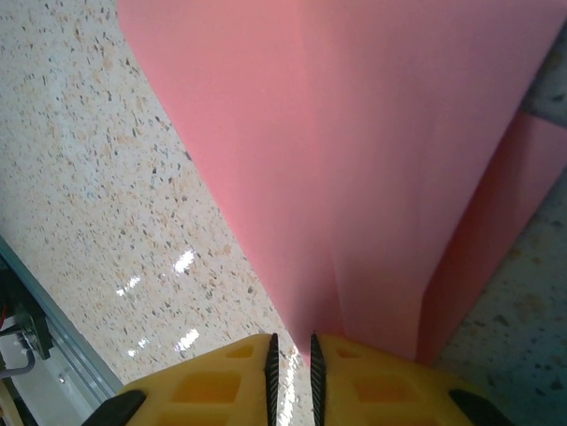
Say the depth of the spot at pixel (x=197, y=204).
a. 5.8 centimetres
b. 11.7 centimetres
b
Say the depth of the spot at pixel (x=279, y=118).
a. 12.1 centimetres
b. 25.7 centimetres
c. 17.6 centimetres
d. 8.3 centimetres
d
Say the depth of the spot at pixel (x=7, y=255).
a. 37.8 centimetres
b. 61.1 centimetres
a
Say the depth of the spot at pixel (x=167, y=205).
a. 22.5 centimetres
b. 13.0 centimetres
b
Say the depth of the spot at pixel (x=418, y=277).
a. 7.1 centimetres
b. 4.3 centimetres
a
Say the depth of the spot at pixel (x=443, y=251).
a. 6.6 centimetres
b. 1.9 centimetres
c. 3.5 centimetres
a
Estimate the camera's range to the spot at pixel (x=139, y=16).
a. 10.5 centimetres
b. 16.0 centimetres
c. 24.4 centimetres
a
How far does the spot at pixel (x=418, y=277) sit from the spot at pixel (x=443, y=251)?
0.8 centimetres.
